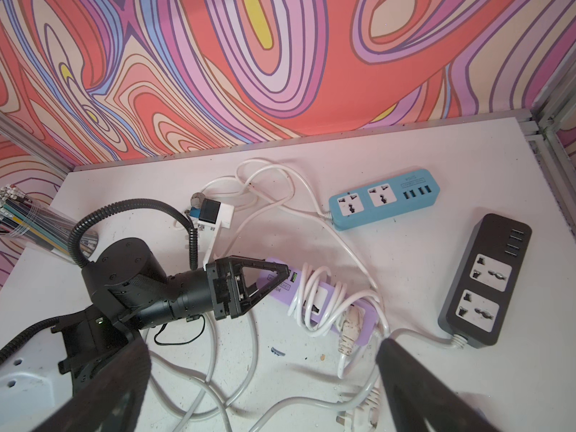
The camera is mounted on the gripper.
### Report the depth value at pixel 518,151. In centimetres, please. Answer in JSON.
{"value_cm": 43.8}

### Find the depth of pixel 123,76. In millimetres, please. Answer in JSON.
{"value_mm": 479}

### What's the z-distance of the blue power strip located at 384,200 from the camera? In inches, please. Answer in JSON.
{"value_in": 16.1}

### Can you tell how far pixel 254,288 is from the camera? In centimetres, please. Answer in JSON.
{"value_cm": 31.4}

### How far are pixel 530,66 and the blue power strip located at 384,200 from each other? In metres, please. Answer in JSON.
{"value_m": 0.301}

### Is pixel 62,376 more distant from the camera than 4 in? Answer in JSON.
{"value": true}

